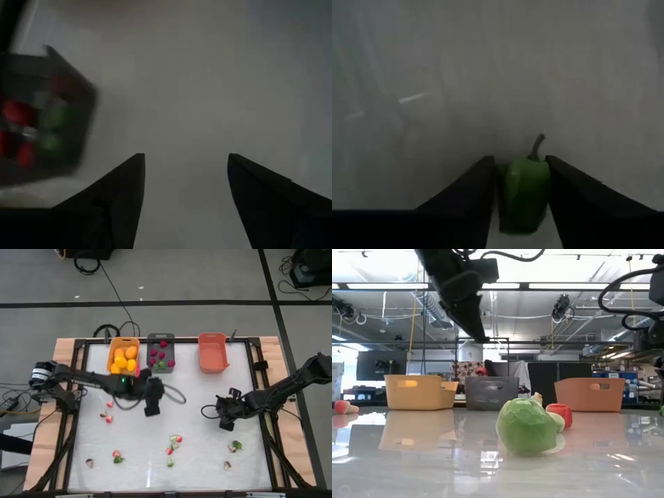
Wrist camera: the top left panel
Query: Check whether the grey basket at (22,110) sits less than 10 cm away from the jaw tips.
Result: nope
